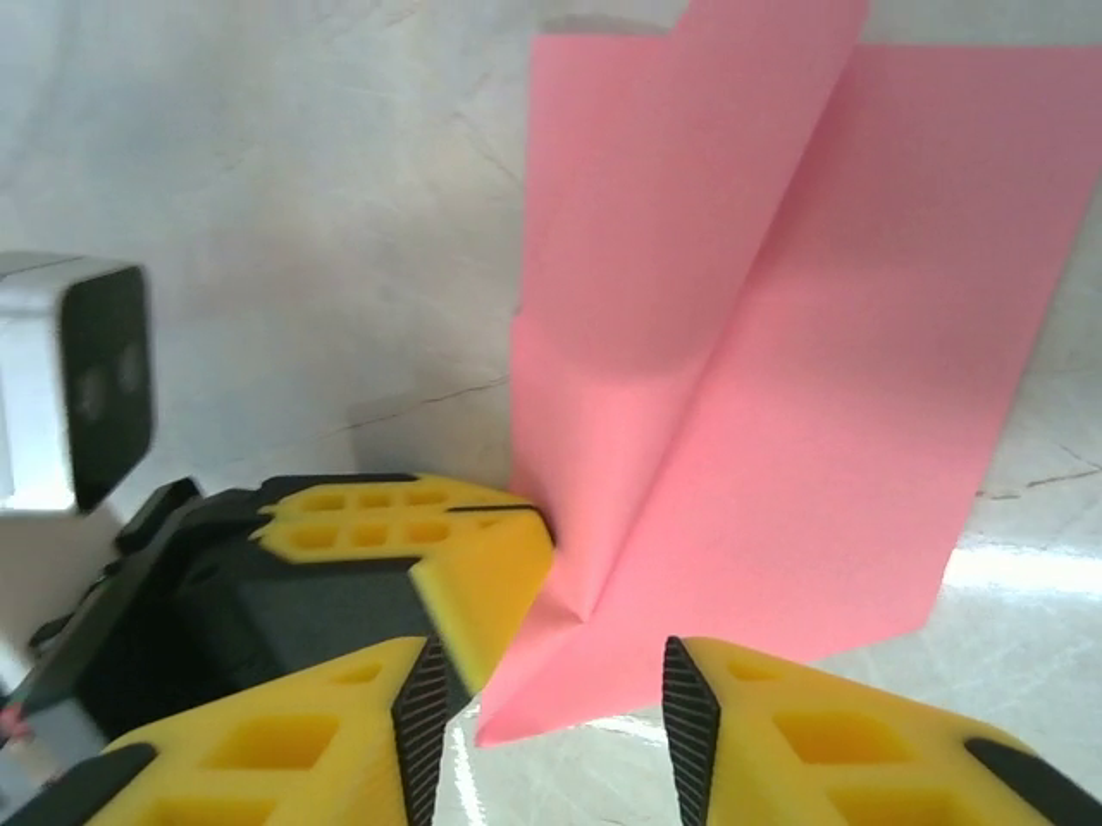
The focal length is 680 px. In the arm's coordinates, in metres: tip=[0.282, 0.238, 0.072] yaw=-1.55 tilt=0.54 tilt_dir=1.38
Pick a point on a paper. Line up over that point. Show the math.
Paper: pixel (786, 511)
Where the gripper would land: (704, 488)
Offset right in the image ~ 0.017 m
Offset up in the image ~ -0.001 m
Image right, in the arm's axes = (cos(yaw), sin(yaw)) = (cos(-1.55), sin(-1.55)) = (0.021, -1.000)
Image up, in the arm's axes = (-sin(yaw), cos(yaw)) = (1.000, 0.021)
Move = offset right * image right + offset up * image up = 0.017 * (0.021, -1.000) + (-0.001) * (1.000, 0.021) = (-0.001, -0.017) m
New position = tip + move = (0.282, 0.238) + (-0.001, -0.017) = (0.281, 0.221) m
Length of the move = sqrt((-0.001)**2 + (-0.017)**2) = 0.017 m
Lined up to begin with (within 0.02 m)? 0.017 < 0.02, so yes
